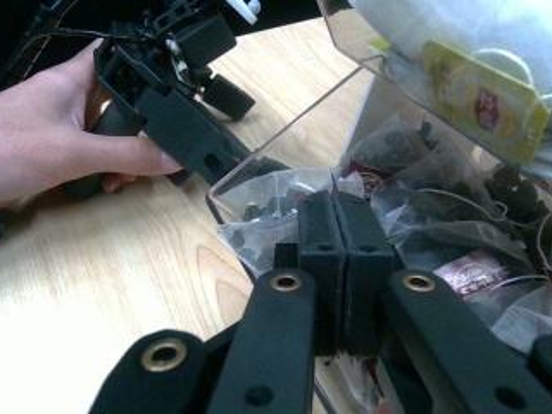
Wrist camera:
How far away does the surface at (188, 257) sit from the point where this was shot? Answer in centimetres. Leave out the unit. 23
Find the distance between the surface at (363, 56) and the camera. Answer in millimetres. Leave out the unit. 121
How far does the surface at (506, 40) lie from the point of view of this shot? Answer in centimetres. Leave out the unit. 7
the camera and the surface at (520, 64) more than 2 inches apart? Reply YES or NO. YES
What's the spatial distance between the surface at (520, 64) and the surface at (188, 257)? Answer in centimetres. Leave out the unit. 20
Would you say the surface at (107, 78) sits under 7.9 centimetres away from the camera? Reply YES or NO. NO
